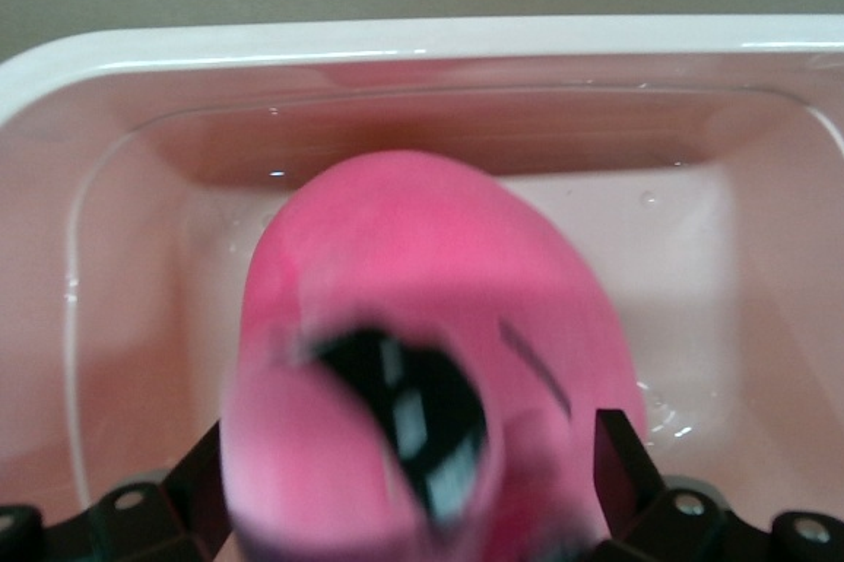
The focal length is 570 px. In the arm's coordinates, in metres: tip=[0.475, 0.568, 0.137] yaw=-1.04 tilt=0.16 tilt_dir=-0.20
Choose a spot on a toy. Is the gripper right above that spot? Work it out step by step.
Toy: pixel (440, 257)
Spot straight below the gripper: (433, 419)
Gap right in the picture ≈ 0.004 m
Gap up in the picture ≈ 0.045 m
Picture right, in the arm's axes = (cos(yaw), sin(yaw)) = (cos(-1.04), sin(-1.04)) = (0.506, -0.862)
Picture up, in the arm's axes = (-sin(yaw), cos(yaw)) = (0.862, 0.506)
Move = gap right · picture right + gap up · picture up = 0.004 · (0.506, -0.862) + 0.045 · (0.862, 0.506) = (0.041, 0.019) m
Goal = tip + move = (0.475, 0.568) + (0.041, 0.019) = (0.516, 0.587) m
Distance to move = √(0.041² + 0.019²) = 0.045 m
Lined up (within 0.02 m)? 0.045 ≥ 0.02, so no
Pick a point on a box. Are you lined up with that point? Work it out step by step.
Box: pixel (440, 38)
Spot straight below the gripper: (433, 419)
Gap right in the picture ≈ 0.004 m
Gap up in the picture ≈ 0.109 m
Picture right, in the arm's axes = (cos(yaw), sin(yaw)) = (cos(-1.04), sin(-1.04)) = (0.506, -0.862)
Picture up, in the arm's axes = (-sin(yaw), cos(yaw)) = (0.862, 0.506)
Move = gap right · picture right + gap up · picture up = 0.004 · (0.506, -0.862) + 0.109 · (0.862, 0.506) = (0.096, 0.052) m
Goal = tip + move = (0.475, 0.568) + (0.096, 0.052) = (0.571, 0.620) m
Distance to move = √(0.096² + 0.052²) = 0.109 m
Lined up (within 0.02 m)? 0.109 ≥ 0.02, so no
